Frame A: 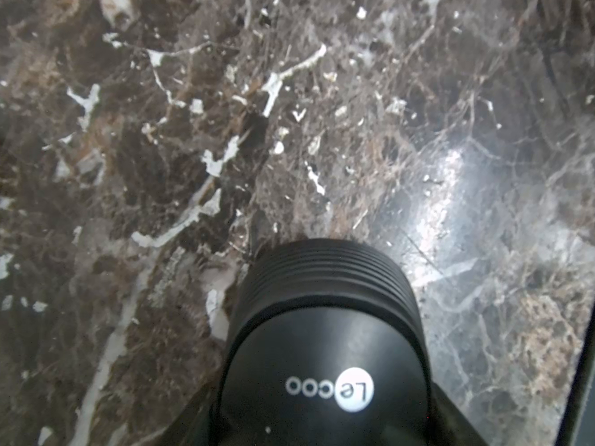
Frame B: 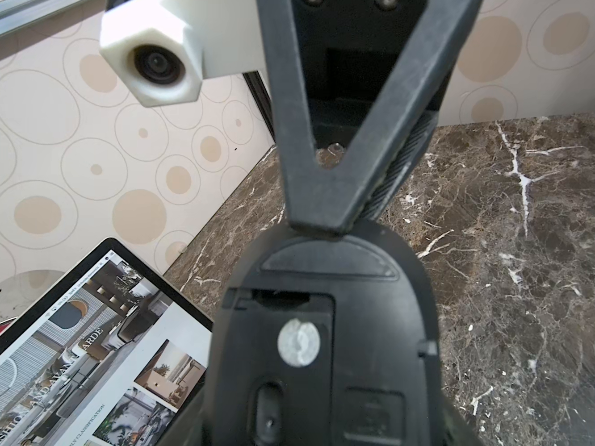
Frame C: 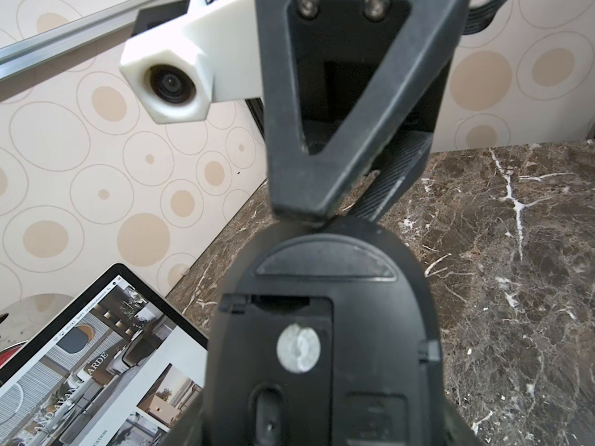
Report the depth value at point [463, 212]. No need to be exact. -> 0.46 meters
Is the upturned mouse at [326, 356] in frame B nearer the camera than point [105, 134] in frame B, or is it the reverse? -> the upturned mouse at [326, 356] in frame B
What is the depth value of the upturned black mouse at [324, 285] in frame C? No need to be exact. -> 0.07 meters
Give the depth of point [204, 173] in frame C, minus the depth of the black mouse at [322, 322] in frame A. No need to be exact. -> 0.68 meters
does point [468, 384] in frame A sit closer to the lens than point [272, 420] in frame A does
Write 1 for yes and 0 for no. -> 0
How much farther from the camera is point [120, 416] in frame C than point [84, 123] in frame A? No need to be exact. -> 0.23 meters
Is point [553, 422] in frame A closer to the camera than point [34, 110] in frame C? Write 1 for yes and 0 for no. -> 1
